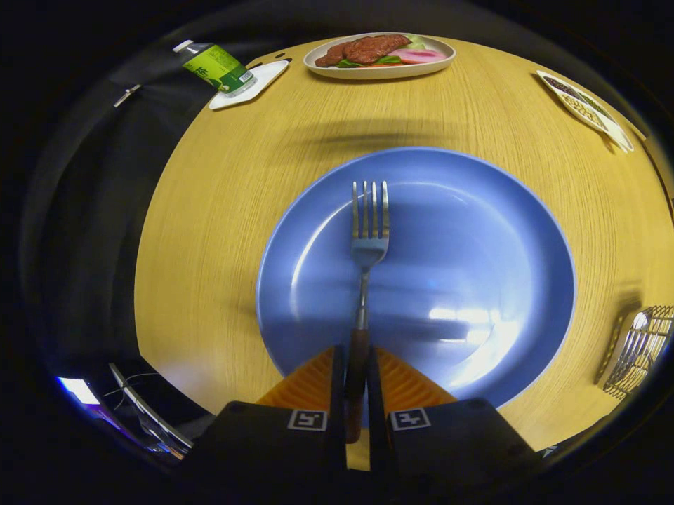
depth reading for the table at (217, 210) = 8.3 in
point (191, 281) → the fork at (366, 259) length = 7.3 in
closer: point (491, 139) or point (187, 287) = point (491, 139)
the blue plate at (505, 280) camera distance = 4.5 in
